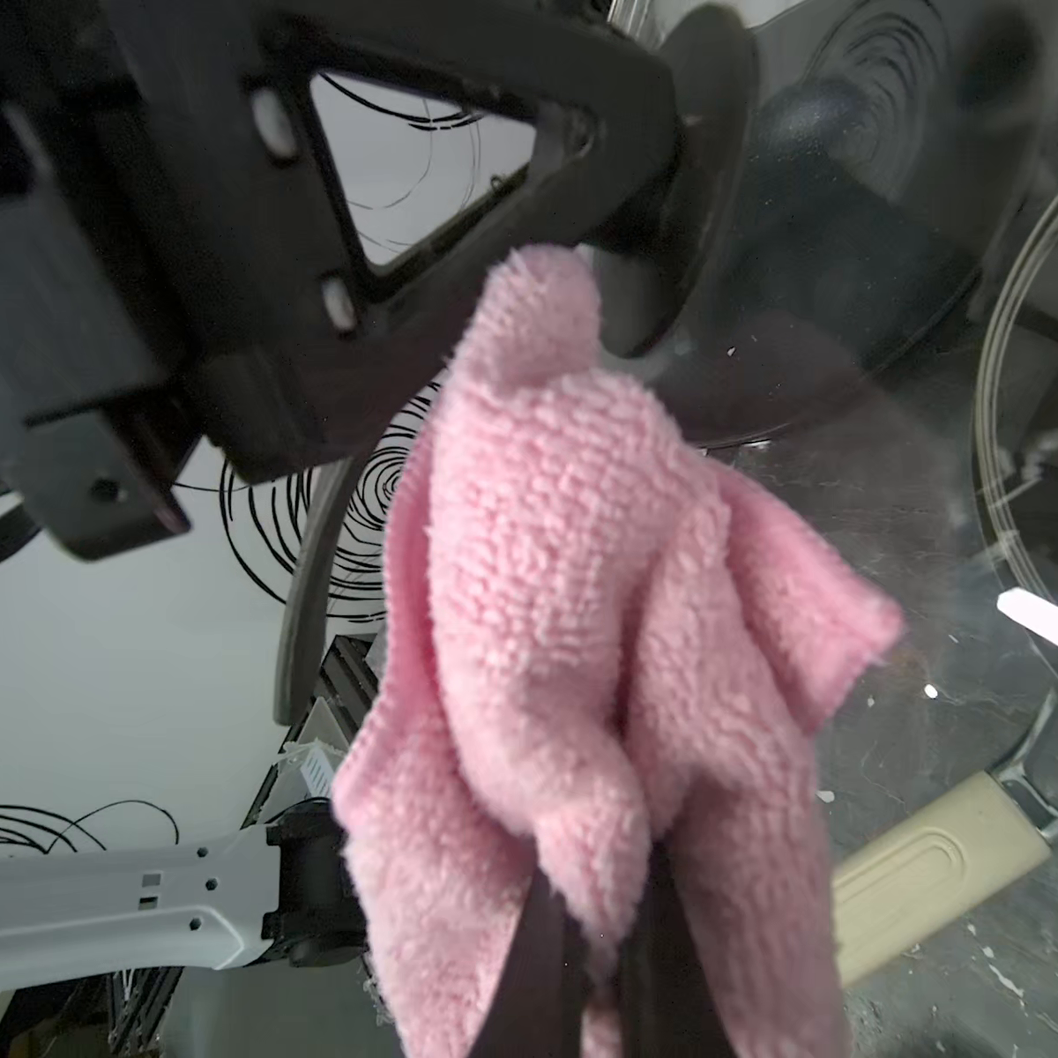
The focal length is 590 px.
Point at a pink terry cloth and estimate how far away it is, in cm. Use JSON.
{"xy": [637, 633], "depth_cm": 8.2}
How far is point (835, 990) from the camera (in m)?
0.080
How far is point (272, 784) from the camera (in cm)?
67.9
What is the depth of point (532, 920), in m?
0.073
